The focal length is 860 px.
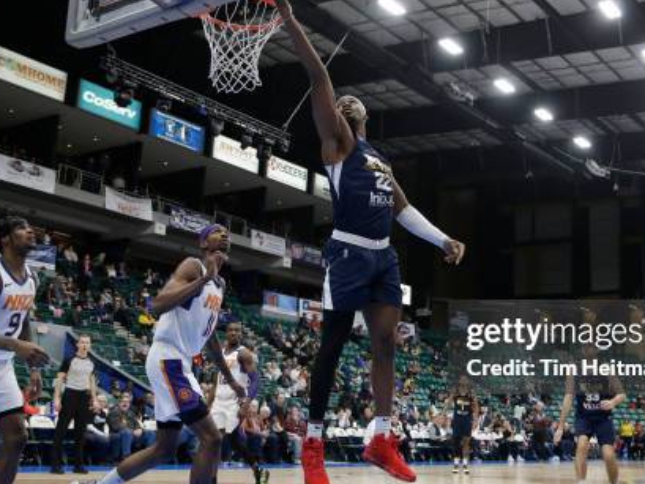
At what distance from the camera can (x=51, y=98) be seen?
2328 cm

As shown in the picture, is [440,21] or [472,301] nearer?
[440,21]

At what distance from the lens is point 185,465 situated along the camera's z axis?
1562cm

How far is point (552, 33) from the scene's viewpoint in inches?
841

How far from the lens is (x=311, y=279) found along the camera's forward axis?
34.3 m

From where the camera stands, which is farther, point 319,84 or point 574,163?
point 574,163

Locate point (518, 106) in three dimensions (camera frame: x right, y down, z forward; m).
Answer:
(6.06, -4.20, 26.43)

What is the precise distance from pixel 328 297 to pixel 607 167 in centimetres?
2816

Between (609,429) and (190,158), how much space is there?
20.3m

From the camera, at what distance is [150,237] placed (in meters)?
27.7

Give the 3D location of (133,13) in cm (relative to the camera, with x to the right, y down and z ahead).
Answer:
(-154, -186, 709)

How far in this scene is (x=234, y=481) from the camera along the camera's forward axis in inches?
480

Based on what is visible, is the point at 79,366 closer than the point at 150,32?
Yes

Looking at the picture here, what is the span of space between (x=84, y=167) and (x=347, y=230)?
23.9m

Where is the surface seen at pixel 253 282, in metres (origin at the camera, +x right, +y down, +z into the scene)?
(-2.49, 1.47, 31.10)

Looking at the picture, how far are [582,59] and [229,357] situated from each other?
674 inches

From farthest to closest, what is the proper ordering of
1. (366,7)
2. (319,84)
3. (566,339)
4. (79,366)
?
(566,339)
(366,7)
(79,366)
(319,84)

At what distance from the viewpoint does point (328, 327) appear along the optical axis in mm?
4360

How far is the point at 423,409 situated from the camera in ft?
86.8

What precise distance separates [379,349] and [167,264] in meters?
27.9

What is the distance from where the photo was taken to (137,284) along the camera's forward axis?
25.6 m

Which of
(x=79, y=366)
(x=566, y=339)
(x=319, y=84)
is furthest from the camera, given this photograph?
(x=566, y=339)

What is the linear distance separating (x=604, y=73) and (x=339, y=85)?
303 inches
